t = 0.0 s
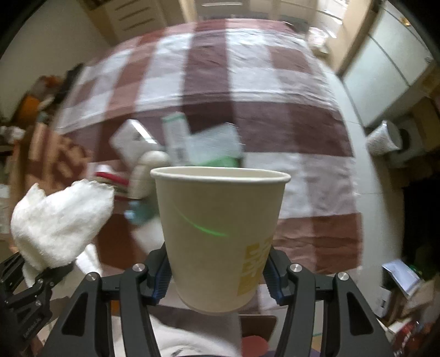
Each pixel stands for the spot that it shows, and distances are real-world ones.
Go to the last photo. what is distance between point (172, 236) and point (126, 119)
0.322 metres.
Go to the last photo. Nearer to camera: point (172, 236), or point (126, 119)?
Point (172, 236).
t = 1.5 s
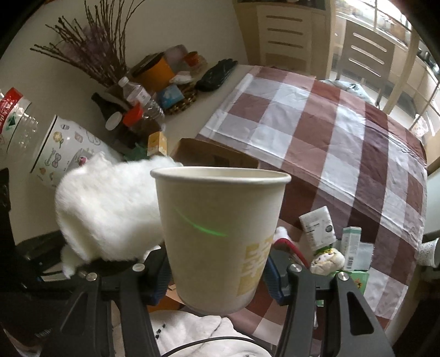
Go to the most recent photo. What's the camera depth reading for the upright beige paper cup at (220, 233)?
0.063 metres.
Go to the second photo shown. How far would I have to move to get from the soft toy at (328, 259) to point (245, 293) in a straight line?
0.273 metres.
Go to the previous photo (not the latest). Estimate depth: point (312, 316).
0.043 metres.
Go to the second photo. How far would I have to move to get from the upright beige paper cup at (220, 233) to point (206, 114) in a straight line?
0.511 metres.
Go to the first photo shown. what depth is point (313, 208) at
0.238 metres.
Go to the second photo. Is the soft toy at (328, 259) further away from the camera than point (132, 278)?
Yes.
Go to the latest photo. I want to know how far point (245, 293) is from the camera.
0.082 metres.
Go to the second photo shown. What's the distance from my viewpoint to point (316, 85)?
0.431 metres.
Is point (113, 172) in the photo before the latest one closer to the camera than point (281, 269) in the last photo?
No.
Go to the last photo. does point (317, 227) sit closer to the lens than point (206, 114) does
Yes.
